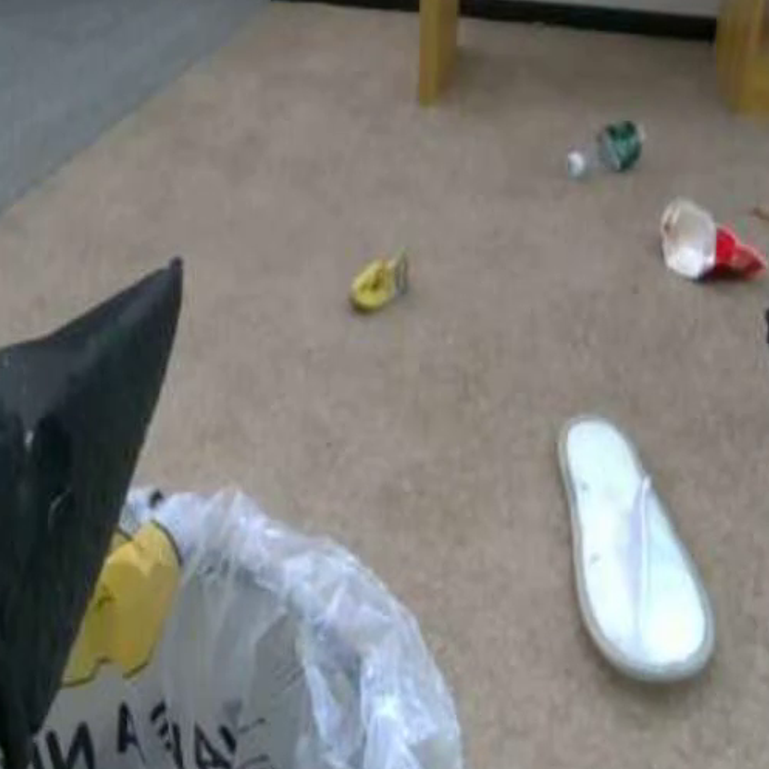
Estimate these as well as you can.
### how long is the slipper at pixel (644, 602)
Probably 0.238 meters.

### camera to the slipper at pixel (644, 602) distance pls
Looks like 0.627 meters.

